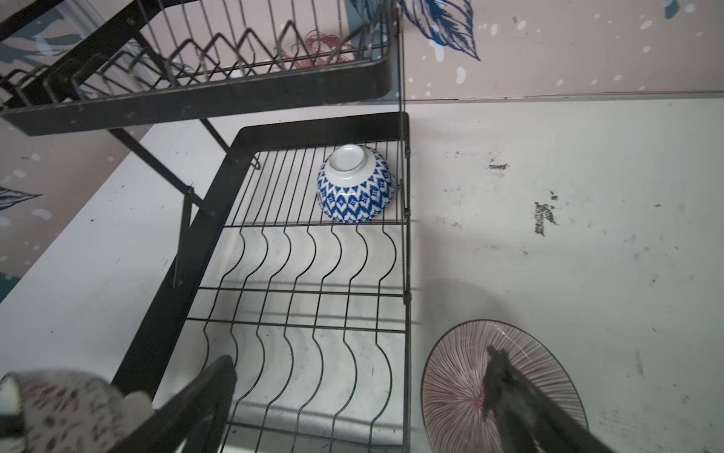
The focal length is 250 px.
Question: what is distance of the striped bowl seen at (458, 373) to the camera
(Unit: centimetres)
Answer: It's 22.9cm away.

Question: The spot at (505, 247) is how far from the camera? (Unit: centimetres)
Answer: The camera is 31.6cm from the spot at (505, 247).

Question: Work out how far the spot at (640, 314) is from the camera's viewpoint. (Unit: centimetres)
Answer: Looks like 25.7cm.

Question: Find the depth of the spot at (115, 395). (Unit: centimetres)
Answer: About 15.4cm from the camera.

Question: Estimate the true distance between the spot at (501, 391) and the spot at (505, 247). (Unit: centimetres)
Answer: About 27.0cm, straight-line.

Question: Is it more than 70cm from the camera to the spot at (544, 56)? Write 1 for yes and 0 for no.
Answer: 0

